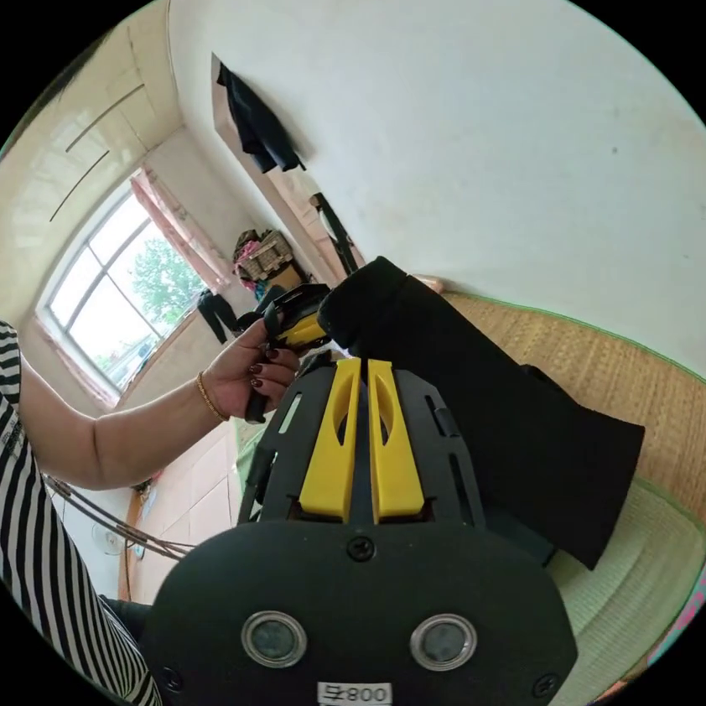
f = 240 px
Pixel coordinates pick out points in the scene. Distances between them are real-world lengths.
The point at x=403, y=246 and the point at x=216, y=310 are 120 inches apart.
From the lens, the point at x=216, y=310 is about 123 inches away.
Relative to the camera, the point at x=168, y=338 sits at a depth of 118 inches.
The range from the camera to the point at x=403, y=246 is 40 inches.
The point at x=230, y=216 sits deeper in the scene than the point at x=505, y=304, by 86 inches.
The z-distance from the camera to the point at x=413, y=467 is 3 inches.
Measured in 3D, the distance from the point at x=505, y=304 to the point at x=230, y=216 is 144 inches.
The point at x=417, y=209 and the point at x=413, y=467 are 36 inches apart.
